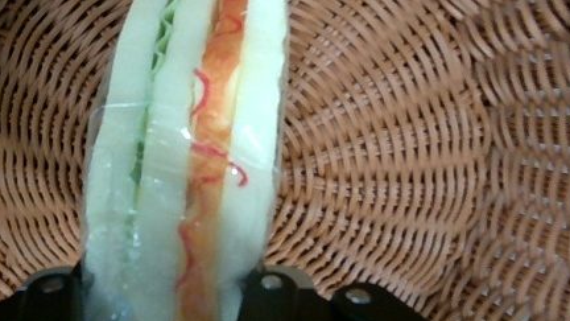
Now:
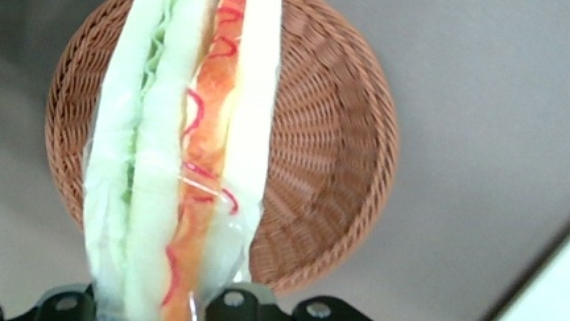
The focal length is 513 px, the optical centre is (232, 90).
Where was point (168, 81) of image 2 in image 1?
moved
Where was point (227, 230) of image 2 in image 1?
moved
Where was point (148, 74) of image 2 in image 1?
moved
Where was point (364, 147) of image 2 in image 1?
[525, 302]
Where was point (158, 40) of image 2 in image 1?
moved
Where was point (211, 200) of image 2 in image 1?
moved
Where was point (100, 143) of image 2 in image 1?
moved
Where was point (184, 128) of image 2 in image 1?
moved
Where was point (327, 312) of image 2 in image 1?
on the gripper
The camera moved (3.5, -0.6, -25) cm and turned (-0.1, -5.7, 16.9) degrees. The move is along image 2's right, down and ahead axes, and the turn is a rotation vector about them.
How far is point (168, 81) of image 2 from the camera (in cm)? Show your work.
Match in image 1: it moved, so can't triangulate
Depth ≈ 13.4 cm
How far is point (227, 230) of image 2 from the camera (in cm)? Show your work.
Match in image 1: it moved, so can't triangulate
Depth ≈ 12.1 cm
